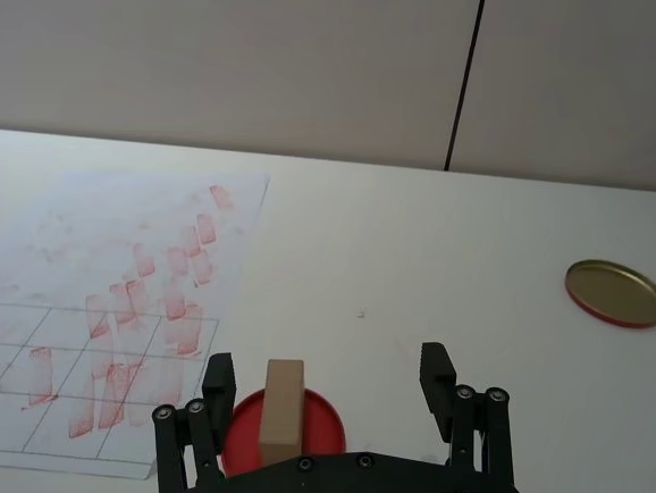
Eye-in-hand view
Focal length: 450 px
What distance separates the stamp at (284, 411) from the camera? 20.6 centimetres
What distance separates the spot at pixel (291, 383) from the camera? 22.0 centimetres
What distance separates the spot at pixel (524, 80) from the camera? 40.7 centimetres
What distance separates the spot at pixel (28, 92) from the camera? 47.5 centimetres
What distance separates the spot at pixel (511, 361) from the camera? 28.9 centimetres
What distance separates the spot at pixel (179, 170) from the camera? 44.5 centimetres
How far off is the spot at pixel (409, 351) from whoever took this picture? 29.1 centimetres
